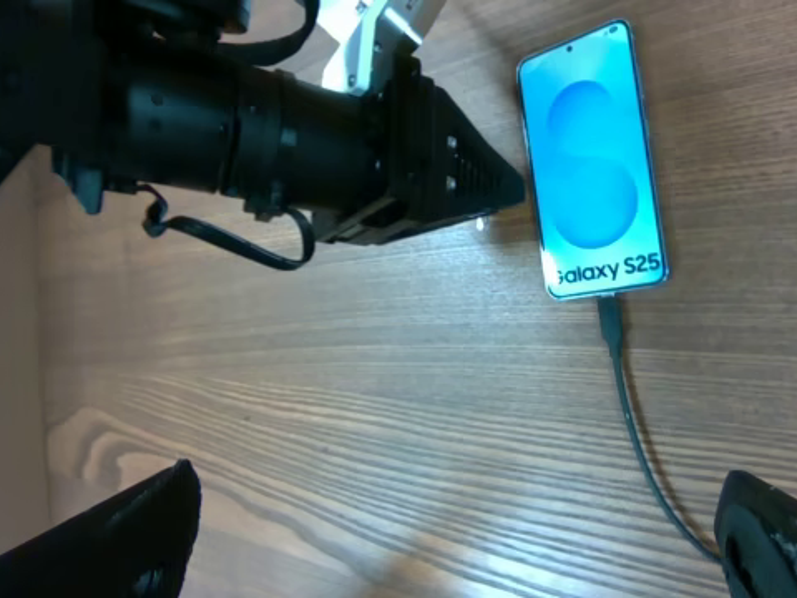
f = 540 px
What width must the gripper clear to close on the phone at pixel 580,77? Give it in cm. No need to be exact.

About 7 cm, judging by the image.

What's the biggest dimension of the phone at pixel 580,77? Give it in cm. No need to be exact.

I'd put the phone at pixel 580,77 at 15 cm.

